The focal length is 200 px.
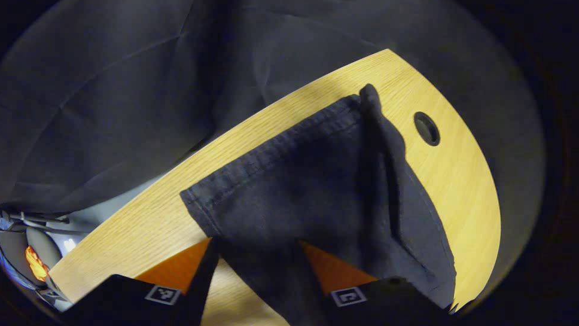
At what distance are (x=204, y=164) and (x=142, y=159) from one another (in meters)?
0.619

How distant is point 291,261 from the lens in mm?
143

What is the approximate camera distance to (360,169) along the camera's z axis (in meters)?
0.173

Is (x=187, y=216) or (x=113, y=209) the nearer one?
(x=187, y=216)

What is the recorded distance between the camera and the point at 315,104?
17.7 cm

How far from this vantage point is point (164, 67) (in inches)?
12.21

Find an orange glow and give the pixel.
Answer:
(36, 263)

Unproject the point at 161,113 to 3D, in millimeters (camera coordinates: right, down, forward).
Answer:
(-350, -164, 432)

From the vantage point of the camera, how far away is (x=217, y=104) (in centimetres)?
55.7

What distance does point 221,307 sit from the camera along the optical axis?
128 mm

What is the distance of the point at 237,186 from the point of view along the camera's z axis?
0.152 metres

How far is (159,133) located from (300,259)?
1.928ft

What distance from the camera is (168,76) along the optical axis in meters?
0.341

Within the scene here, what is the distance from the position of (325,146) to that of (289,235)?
95 mm

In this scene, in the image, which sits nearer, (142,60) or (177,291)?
(177,291)

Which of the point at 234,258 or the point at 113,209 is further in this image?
the point at 113,209

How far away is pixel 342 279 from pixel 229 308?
13.0 centimetres

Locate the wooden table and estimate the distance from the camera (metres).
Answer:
(142, 228), 0.130 metres

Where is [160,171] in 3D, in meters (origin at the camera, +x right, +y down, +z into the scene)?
(-0.573, 0.045, 0.716)
